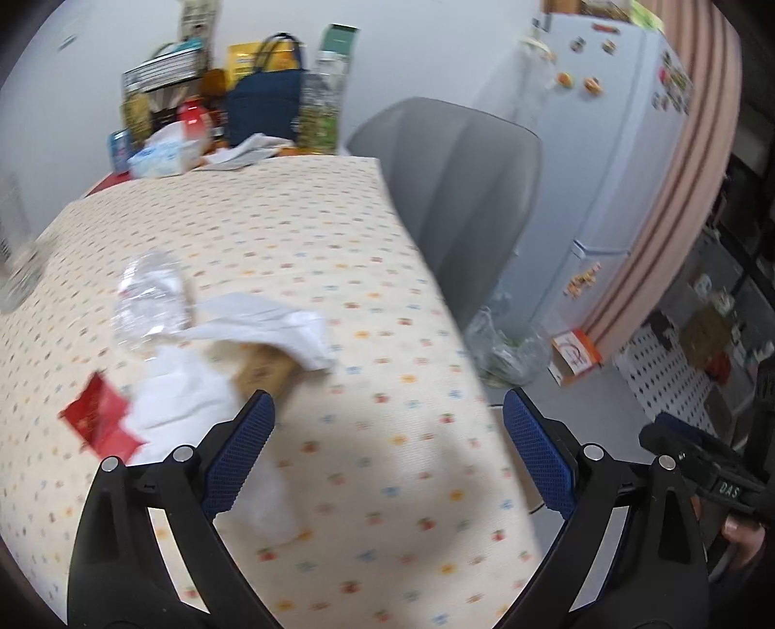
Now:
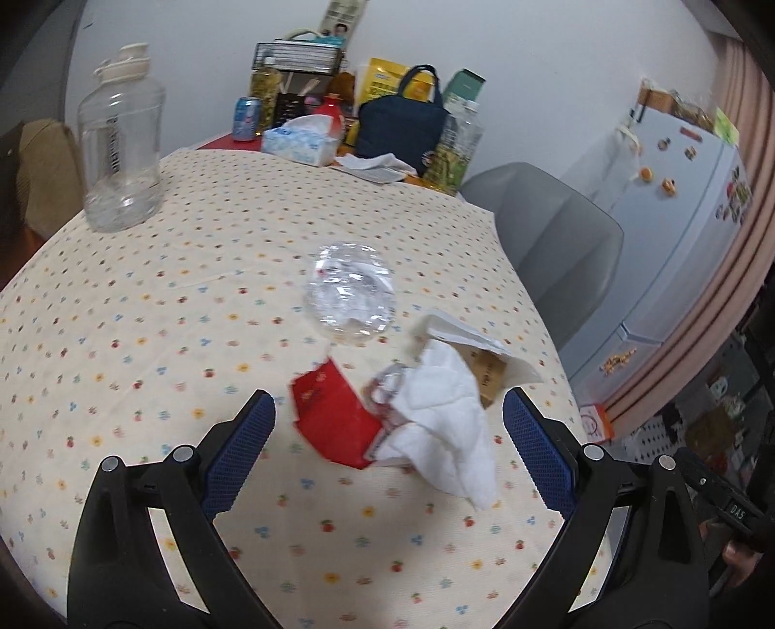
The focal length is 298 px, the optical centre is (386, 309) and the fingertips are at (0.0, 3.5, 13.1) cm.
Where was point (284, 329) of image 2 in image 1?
[106, 359]
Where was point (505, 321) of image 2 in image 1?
[353, 280]
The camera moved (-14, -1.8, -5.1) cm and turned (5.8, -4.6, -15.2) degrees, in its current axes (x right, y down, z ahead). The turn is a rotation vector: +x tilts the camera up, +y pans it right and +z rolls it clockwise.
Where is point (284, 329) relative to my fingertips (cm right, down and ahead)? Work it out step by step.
Match in image 1: (106, 359)
Lens distortion: too large to triangulate
Estimated depth ≈ 22.4 cm
Right of the camera ≈ -8.0 cm
Down from the camera ≈ 1.5 cm
Offset = (right, down, depth) - fingertips = (-8.0, 1.5, 22.4) - (0.0, 3.5, 13.1) = (-8.0, -2.0, 9.3) cm
Is that point where the fingertips would close? no
